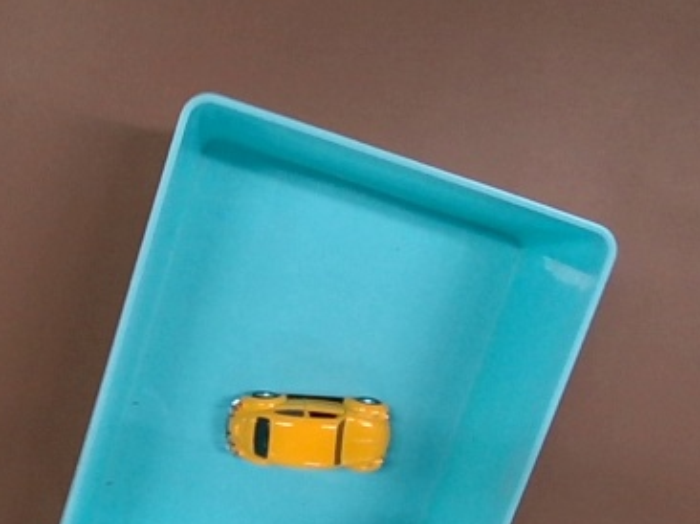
### The car, length end to end? Use a full sentence.
The maximum extent of the car is roughly 4.2 inches.

### How wide should I open the fingers to get around the car? Use a full sentence.
For the car, the width is 1.8 inches.

### Looking at this photo, what's the depth of the car? Use a full sentence.
In camera coordinates, the car has a depth of 18.3 inches.

